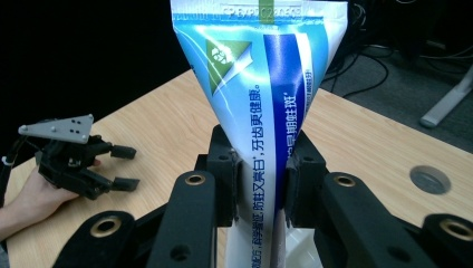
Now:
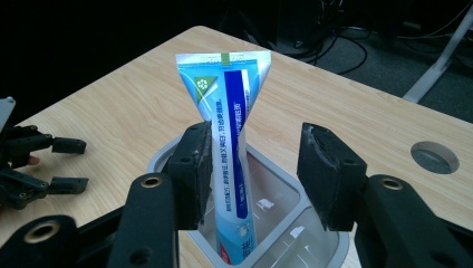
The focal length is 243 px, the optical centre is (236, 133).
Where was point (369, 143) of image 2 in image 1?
[374, 164]
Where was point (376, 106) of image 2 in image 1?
[383, 132]
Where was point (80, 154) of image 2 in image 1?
[131, 159]
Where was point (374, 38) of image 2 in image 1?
[396, 57]
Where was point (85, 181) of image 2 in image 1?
[137, 182]
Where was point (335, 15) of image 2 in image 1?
[357, 33]
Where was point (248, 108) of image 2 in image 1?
moved
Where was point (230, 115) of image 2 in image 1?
moved
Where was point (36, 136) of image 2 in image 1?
[101, 144]
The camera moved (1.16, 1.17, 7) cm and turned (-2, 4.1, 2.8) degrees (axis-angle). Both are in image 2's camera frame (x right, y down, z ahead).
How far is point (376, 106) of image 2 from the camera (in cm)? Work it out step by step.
Match in image 1: (383, 132)
Lens distortion: small
With the camera's turn undone = (383, 132) rotated by (2, -4.1, -2.8) degrees = (360, 117)
Disparity in x = 360 − 376 = -16 px
Pixels from centre = 360 − 236 = 124 px
Depth = (focal length × move right − pixels from centre × move ahead) ÷ disparity = (243 × 1.16 − 124 × 7) ÷ (-16) = (281.88 − 868) ÷ (-16) = -586.12 ÷ (-16) = 36.6 cm
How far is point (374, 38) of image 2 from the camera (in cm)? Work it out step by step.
Match in image 1: (396, 57)
Lens distortion: small
With the camera's turn undone = (396, 57) rotated by (2, -4.1, -2.8) degrees = (370, 44)
Disparity in y = 44 − 38 = 6 px, too small to triangulate
Depth ≈ 161.1 cm
